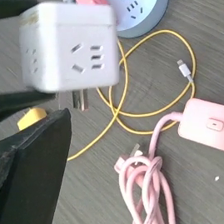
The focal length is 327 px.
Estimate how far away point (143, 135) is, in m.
0.400
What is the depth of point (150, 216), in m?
0.324
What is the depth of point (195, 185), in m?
0.357
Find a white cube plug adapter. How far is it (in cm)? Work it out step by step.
Pixel: (70, 46)
Edges: (19, 49), (116, 42)
Apparent size = sqrt((116 - 19)**2 + (49 - 42)**2) = 97 px
Physical size ~ 6.7 cm
Depth = focal length * physical size / apparent size = 327 * 6.7 / 97 = 22.6 cm
